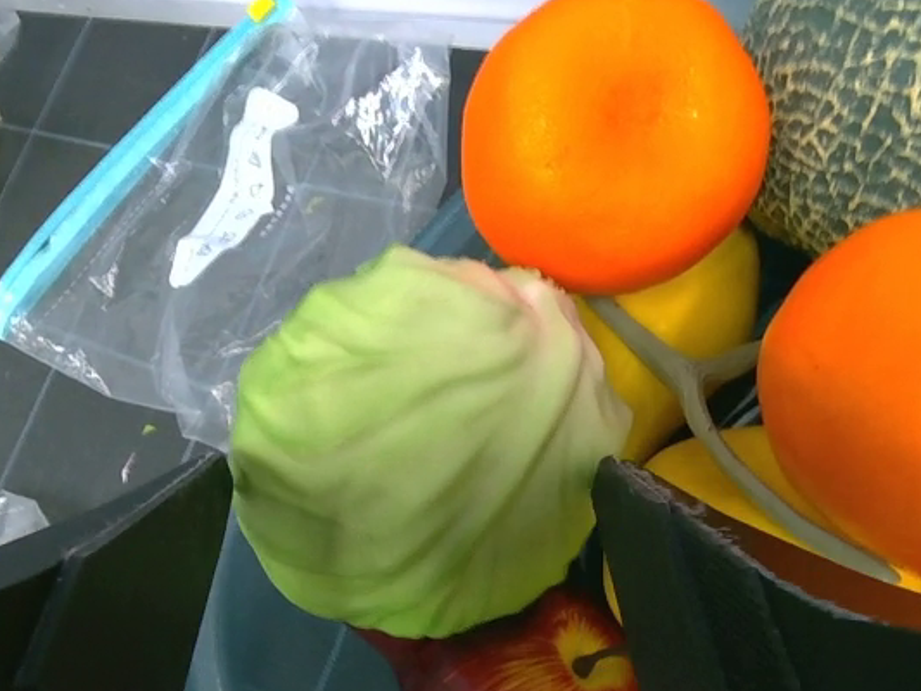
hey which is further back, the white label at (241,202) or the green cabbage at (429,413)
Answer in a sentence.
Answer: Of the white label at (241,202) and the green cabbage at (429,413), the camera is farther from the white label.
